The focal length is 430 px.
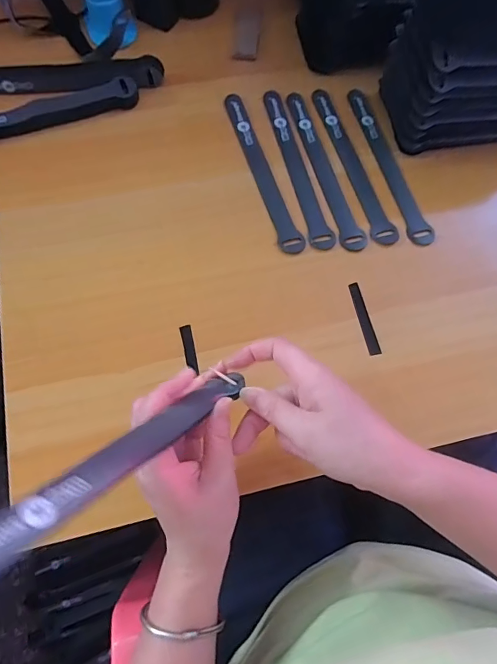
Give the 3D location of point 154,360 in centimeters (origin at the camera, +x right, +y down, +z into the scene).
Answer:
(-8.6, 2.6, 39.3)

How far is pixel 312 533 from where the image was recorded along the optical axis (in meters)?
0.411

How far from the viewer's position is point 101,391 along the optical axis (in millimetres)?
377

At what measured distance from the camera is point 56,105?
0.469 metres

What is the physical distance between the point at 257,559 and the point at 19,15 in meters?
0.672

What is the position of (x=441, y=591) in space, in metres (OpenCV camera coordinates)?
(0.145, 0.195, 0.323)

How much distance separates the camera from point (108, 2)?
1.682ft

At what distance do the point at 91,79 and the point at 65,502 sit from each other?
0.471 m

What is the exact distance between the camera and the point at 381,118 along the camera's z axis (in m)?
0.498

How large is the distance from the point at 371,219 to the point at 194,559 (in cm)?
35.0

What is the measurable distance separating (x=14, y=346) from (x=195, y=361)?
15.7cm

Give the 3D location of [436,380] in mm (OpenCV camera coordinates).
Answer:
(165, 42, 376)

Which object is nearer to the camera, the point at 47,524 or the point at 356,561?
the point at 47,524

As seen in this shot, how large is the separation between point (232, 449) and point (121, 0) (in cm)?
54.4

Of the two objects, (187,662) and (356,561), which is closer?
(187,662)

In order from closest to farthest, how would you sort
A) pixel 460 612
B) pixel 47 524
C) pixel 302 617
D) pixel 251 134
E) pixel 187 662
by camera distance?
pixel 47 524 < pixel 187 662 < pixel 460 612 < pixel 302 617 < pixel 251 134

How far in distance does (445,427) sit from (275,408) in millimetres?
174

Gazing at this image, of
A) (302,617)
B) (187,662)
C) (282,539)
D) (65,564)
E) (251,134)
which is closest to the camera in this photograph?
(187,662)

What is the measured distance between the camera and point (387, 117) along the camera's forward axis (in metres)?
0.495

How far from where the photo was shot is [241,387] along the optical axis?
30.2 cm

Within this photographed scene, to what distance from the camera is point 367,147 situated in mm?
474

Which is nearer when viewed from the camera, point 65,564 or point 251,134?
point 251,134

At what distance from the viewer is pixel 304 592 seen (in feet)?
1.148
